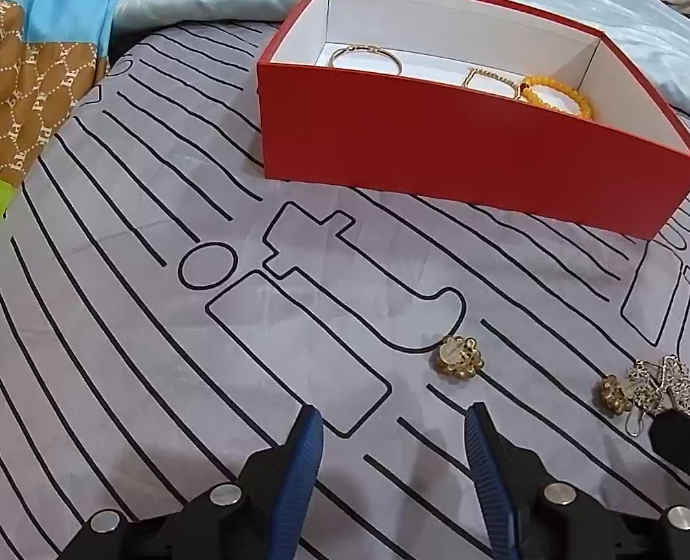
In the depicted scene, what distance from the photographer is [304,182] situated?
20.9 cm

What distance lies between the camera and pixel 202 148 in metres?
0.220

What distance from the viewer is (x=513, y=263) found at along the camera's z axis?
0.613 ft

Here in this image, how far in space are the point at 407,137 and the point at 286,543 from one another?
162mm

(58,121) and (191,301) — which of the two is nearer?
(191,301)

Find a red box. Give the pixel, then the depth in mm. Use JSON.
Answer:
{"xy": [459, 166], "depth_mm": 189}

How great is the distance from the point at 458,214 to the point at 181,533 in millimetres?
181

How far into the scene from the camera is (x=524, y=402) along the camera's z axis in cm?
15.1

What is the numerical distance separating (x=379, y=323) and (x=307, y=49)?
0.194 metres

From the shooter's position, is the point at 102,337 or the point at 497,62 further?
the point at 497,62

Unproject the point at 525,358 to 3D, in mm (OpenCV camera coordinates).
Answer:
(74, 32, 161)

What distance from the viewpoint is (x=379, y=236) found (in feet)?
0.628

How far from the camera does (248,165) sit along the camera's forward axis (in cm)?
21.4

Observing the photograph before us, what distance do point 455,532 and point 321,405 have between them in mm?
66

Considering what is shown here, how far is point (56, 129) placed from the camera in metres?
0.283

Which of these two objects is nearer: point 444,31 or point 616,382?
point 616,382

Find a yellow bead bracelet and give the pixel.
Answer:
(556,95)

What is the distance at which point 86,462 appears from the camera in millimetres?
125

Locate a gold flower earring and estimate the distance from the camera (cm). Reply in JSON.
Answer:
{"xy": [459, 359], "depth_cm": 15.6}

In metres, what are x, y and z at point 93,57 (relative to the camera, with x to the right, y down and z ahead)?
(-0.228, -0.198, 0.289)
